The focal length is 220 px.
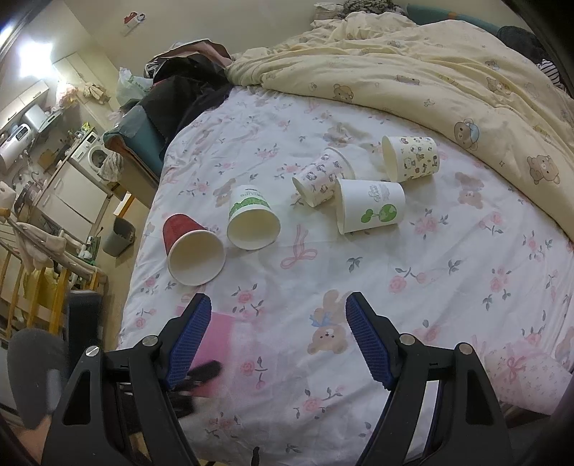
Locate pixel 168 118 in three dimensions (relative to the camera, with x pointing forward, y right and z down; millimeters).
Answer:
(641, -394, -435)

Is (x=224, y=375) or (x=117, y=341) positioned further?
(x=117, y=341)

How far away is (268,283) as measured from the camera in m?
0.29

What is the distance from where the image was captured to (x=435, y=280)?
0.20 meters

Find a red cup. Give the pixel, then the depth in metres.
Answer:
(189,247), 0.281 metres

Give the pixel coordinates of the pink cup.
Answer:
(219, 337)

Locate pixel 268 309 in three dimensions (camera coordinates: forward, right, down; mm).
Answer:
(266, -12, 88)

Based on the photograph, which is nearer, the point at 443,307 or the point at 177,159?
the point at 443,307

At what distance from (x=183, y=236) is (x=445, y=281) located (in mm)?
319

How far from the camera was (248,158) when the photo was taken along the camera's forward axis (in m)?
0.44

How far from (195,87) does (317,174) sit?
3.152ft

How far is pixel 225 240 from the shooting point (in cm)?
35.0

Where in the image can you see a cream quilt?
[430,72]

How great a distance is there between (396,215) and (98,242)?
7.917 ft

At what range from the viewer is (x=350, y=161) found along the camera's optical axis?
1.120 ft

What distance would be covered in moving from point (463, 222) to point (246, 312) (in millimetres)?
308

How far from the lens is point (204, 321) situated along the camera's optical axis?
0.11 meters

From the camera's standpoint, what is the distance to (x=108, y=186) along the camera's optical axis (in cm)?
89.4

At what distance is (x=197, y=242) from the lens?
28.5 cm

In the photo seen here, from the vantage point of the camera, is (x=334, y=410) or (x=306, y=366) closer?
(x=334, y=410)

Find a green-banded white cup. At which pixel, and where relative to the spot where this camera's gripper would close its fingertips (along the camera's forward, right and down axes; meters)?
(253, 222), offset (0.158, -0.034, -0.057)
